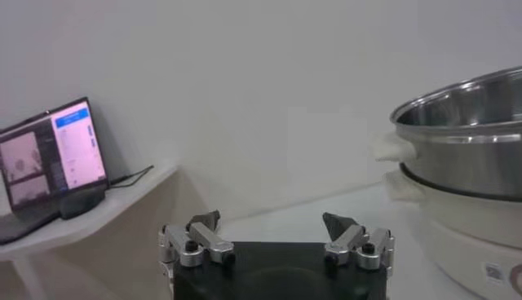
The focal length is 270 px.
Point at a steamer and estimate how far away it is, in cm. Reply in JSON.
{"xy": [466, 164], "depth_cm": 25.8}
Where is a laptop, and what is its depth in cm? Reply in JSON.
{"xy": [51, 160], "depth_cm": 75.8}
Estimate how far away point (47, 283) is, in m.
0.94
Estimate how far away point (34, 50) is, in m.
0.73
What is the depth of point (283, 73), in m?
0.65
